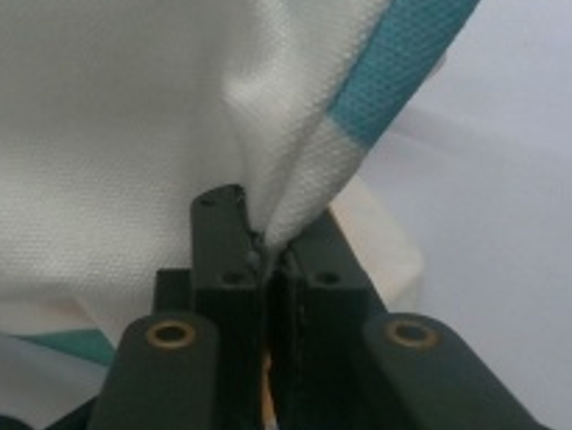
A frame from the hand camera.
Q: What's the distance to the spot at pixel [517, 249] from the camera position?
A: Roughly 219 mm.
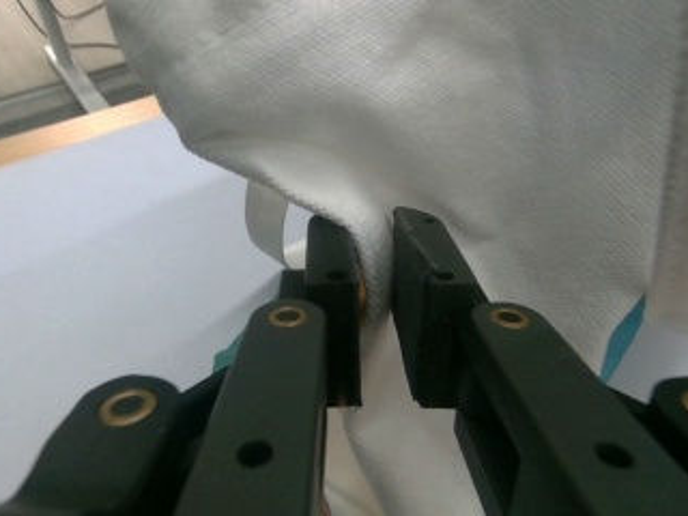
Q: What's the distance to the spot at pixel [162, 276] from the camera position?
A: Roughly 286 mm.
